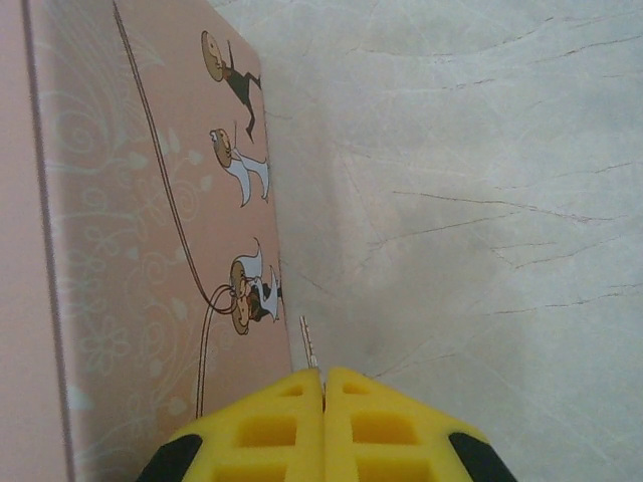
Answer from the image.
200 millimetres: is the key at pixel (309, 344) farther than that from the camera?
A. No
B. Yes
A
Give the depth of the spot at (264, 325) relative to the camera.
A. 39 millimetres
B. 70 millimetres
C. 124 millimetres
C
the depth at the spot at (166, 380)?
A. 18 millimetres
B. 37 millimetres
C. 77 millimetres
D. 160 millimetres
C
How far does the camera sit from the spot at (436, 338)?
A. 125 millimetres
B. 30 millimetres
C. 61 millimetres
A
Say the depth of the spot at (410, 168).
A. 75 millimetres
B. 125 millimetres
B
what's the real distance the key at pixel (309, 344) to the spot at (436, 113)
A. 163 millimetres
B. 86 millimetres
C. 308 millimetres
B
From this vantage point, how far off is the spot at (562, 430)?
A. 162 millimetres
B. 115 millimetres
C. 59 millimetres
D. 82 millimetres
B
